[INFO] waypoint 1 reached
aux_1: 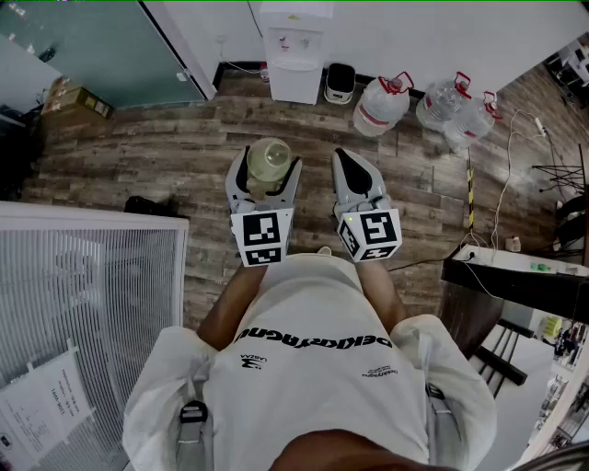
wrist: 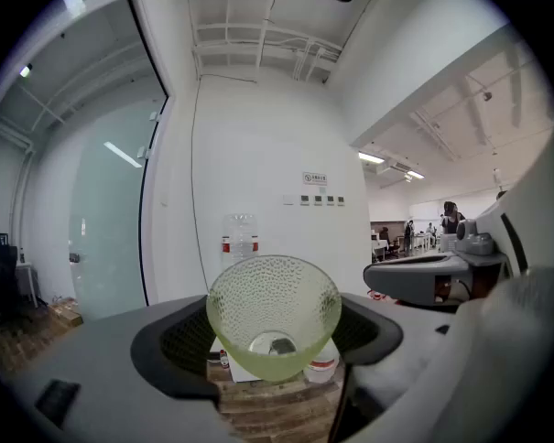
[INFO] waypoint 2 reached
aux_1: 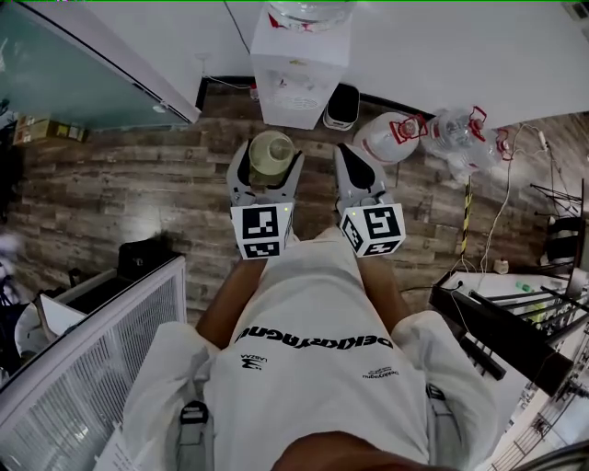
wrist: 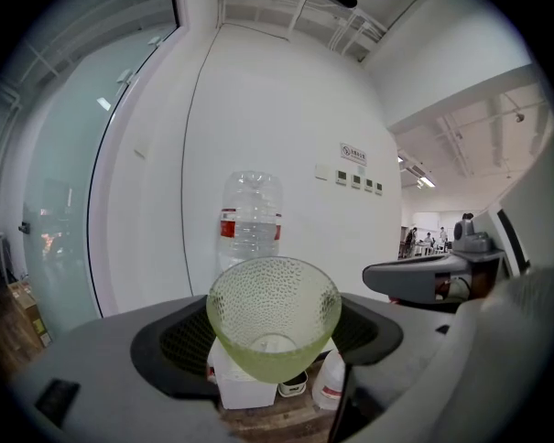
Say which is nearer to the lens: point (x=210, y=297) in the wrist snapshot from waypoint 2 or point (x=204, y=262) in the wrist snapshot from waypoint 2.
Point (x=210, y=297) in the wrist snapshot from waypoint 2.
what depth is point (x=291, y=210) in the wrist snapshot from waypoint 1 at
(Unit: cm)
121.6 cm.
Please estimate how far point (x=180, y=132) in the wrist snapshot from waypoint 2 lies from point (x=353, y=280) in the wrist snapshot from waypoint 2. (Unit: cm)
146.8 cm.
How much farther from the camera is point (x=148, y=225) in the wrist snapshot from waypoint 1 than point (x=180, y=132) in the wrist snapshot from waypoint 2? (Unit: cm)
12.0 cm.
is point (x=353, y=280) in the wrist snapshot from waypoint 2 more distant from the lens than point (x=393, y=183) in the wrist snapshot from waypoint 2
Nope.
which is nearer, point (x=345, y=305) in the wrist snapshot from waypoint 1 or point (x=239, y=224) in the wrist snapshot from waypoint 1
Point (x=345, y=305) in the wrist snapshot from waypoint 1.
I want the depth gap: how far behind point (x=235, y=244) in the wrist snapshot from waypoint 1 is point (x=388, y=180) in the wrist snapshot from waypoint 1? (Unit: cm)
365.0 cm.
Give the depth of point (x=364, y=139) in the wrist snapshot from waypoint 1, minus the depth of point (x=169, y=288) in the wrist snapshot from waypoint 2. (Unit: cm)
80.4 cm.
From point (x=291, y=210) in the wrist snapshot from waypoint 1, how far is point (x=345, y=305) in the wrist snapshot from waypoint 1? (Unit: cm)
115.7 cm.
